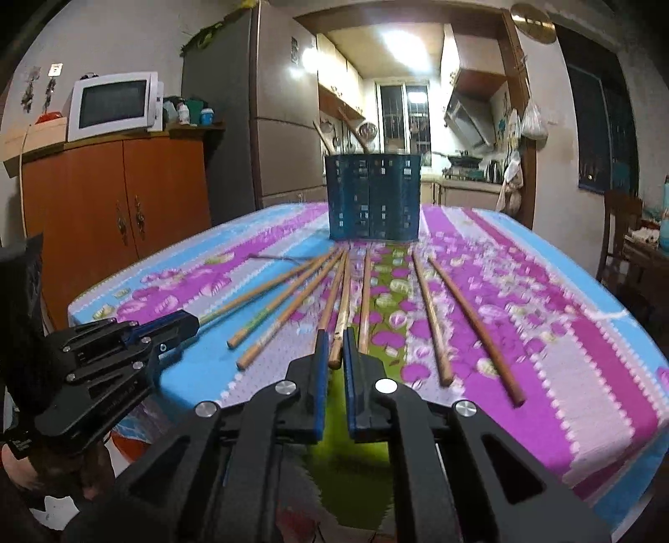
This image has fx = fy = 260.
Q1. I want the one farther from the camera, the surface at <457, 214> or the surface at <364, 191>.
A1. The surface at <457, 214>.

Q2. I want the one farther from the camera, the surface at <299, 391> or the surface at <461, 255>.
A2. The surface at <461, 255>.

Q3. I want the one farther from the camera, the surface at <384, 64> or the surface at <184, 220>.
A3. The surface at <384, 64>.

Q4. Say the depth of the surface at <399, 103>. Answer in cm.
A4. Around 303.0 cm.

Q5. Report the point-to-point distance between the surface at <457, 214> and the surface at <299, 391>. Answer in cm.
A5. Around 67.5 cm.

